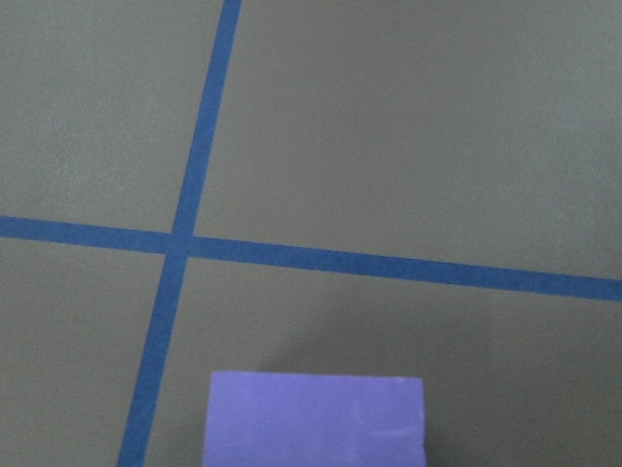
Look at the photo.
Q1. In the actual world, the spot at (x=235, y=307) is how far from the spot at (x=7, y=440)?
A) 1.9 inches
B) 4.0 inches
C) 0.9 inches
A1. B

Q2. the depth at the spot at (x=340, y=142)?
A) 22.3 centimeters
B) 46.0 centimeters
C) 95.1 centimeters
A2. A

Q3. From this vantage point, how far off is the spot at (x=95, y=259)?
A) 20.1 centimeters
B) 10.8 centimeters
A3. A

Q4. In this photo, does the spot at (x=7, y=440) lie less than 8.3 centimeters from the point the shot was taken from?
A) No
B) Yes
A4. A

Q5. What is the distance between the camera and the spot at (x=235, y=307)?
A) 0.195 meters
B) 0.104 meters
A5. A

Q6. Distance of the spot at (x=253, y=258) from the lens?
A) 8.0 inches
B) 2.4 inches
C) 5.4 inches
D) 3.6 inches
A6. A

